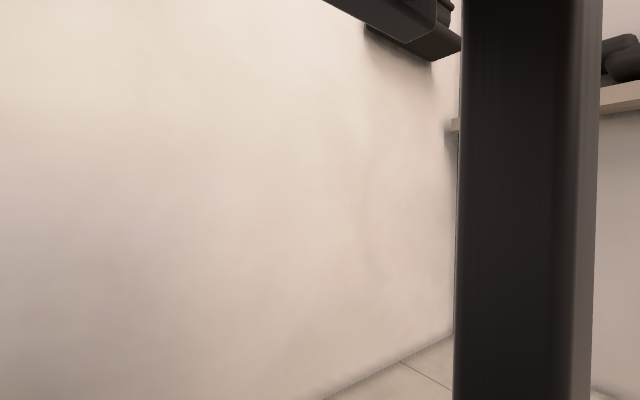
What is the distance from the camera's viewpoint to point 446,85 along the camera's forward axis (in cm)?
98.8

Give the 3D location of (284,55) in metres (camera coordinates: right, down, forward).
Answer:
(-0.074, -0.301, 0.614)

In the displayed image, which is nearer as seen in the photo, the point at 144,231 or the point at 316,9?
the point at 144,231

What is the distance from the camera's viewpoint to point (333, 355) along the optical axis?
71.4 centimetres

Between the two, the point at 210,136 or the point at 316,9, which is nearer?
the point at 210,136

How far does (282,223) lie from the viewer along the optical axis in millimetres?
620

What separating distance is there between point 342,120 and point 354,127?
4.2 cm

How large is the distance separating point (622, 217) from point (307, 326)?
2.620 feet

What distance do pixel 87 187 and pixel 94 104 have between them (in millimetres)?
121

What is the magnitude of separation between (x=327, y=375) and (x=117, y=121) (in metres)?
0.678

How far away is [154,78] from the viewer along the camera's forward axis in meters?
0.472

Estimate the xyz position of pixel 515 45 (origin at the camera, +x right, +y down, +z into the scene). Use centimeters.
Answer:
(7.7, -6.1, 11.6)

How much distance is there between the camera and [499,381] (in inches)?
4.71

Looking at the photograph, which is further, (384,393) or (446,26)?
(446,26)

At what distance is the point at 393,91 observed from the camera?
0.825 metres

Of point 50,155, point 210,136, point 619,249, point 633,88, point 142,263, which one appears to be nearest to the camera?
point 50,155

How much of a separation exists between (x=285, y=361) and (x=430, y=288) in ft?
1.790

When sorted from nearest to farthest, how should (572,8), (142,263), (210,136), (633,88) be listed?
(572,8) < (142,263) < (210,136) < (633,88)

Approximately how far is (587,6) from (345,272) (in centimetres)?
67.3

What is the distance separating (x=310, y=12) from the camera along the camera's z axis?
0.651 meters

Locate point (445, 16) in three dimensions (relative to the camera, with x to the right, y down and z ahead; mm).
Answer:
(333, -488, 783)

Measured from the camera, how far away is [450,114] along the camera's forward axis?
100.8cm

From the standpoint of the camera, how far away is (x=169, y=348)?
0.494m
